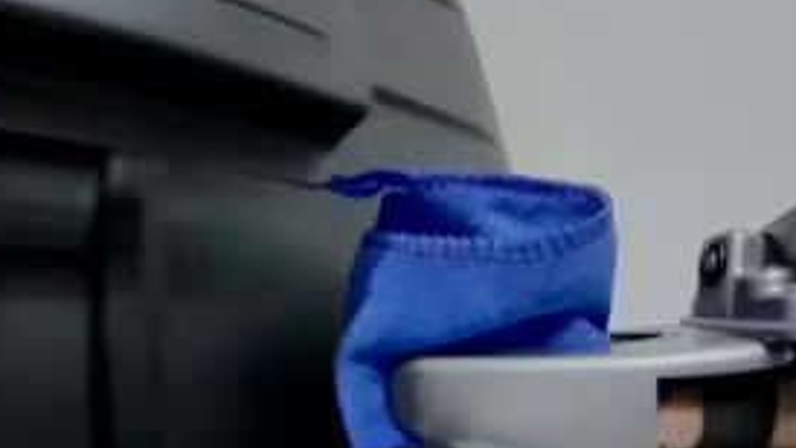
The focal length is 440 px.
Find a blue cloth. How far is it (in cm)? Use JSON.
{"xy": [472, 263], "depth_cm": 11.8}
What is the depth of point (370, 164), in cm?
23.2
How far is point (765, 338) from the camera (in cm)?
8.6
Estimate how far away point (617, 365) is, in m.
0.095
